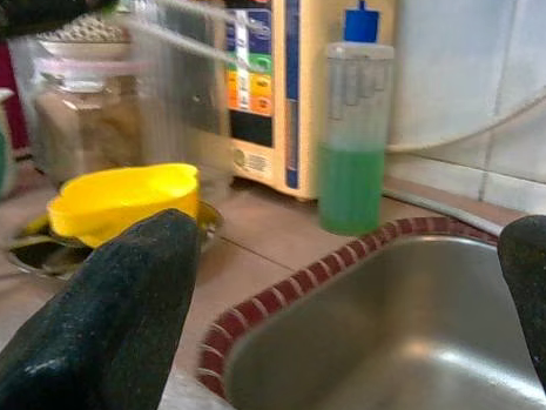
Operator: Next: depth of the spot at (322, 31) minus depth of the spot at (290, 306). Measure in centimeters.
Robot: 5.7 cm
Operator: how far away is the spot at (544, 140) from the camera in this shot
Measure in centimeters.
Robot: 45.5 cm
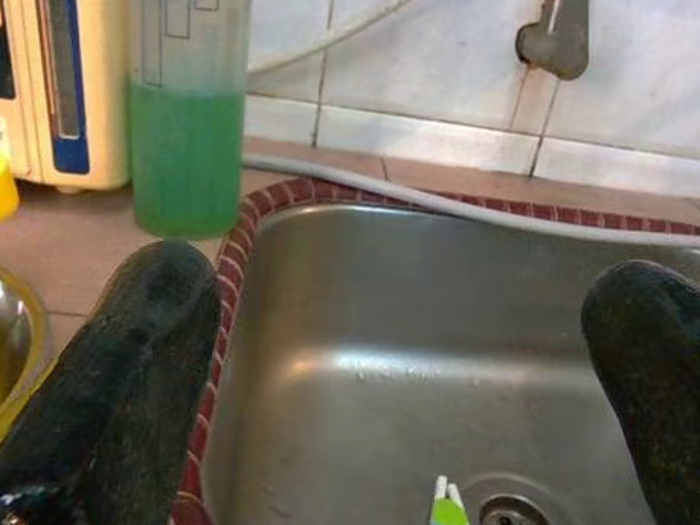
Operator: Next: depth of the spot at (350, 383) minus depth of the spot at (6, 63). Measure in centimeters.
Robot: 18.1 cm
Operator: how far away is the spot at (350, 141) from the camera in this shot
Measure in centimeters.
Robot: 50.3 cm
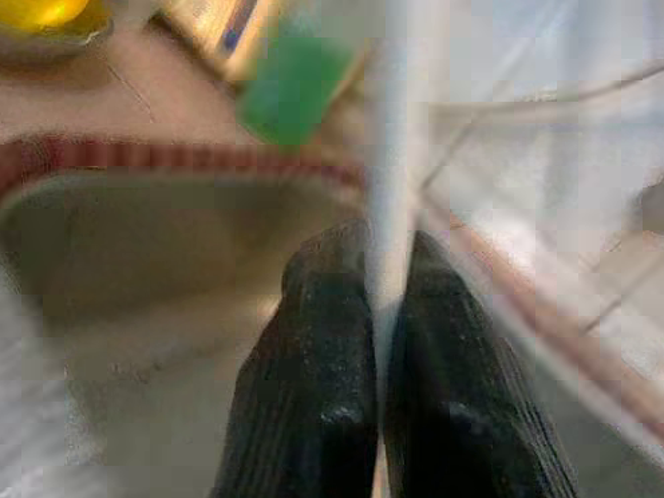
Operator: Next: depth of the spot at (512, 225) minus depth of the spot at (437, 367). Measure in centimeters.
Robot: 41.1 cm
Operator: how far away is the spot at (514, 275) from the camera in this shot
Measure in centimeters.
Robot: 45.7 cm
